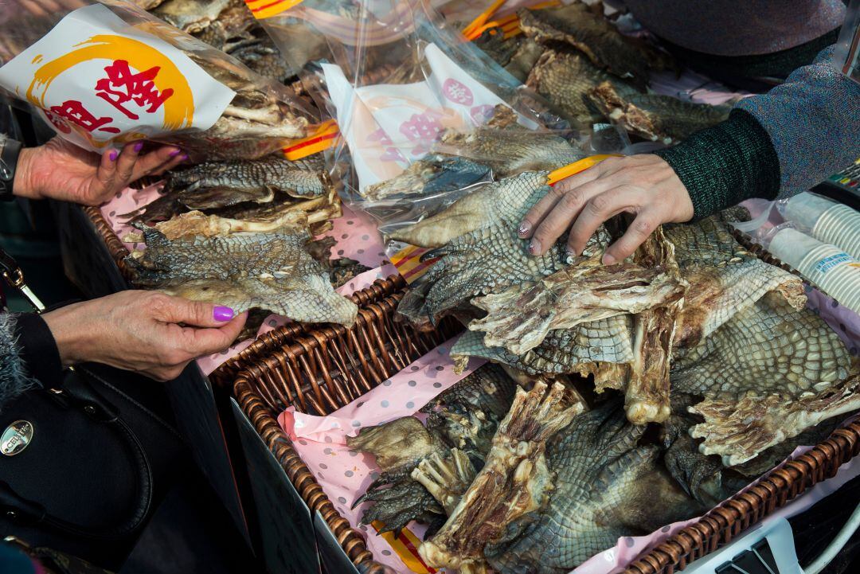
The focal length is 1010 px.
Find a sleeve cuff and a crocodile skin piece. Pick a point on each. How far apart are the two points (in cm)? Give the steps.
Sleeve cuff: at (726, 164), depth ≈ 85.8 cm
Crocodile skin piece: at (242, 274), depth ≈ 90.8 cm
Difference in the image plane ≈ 43.2 cm
Depth difference = 90.8 - 85.8 = 5.0 cm
Straight-line distance = √(difference in the image plane² + depth difference²) = √(43.2² + 5.0²) = 43.5 cm
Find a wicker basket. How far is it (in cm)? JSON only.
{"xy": [297, 329], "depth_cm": 90.2}
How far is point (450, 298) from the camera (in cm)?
83.4
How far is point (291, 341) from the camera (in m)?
0.903
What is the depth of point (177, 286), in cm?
89.3
